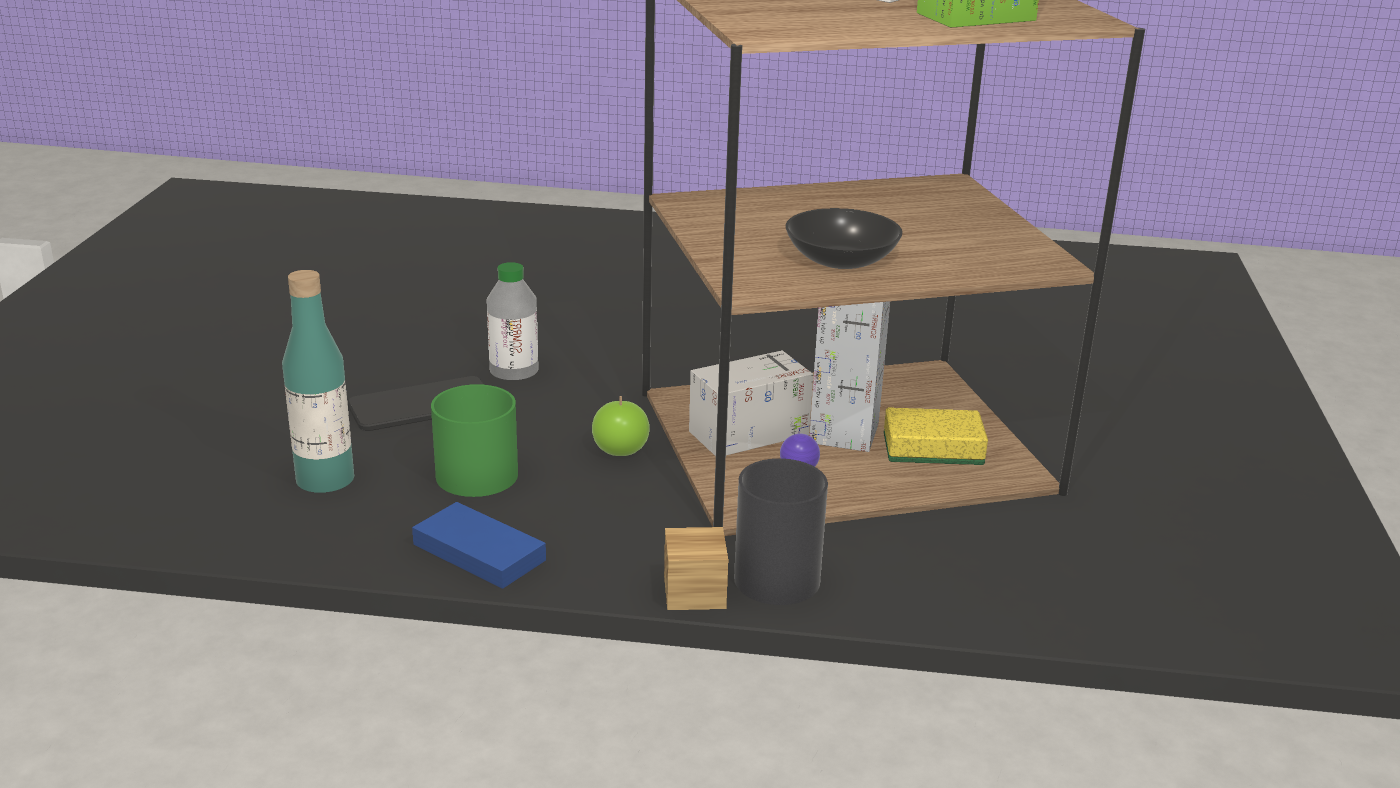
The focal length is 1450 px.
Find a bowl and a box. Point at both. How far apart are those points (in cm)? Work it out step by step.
Bowl: at (843, 235), depth: about 148.4 cm
Box: at (849, 374), depth: about 156.4 cm
Gap across the image: about 14.2 cm
Depth gap = 156.4 - 148.4 = 8.0 cm
Total distance = sqrt(gap across the image^2 + depth gap^2) = sqrt(14.2^2 + 8.0^2) = 16.3 cm
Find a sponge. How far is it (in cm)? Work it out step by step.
Location: (935, 436)
Edge pixels: (884, 434), (987, 438)
Size in pixels = sqrt((987 - 884)^2 + (438 - 434)^2) = 103 px
Actual size: about 11.1 cm
Depth = focal length * actual size / size in pixels = 1450 * 11.1 / 103 = 156.3 cm
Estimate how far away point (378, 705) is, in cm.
253.8
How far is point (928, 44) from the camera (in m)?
1.27
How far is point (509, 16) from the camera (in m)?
4.68
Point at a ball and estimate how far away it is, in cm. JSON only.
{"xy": [800, 449], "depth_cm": 153.0}
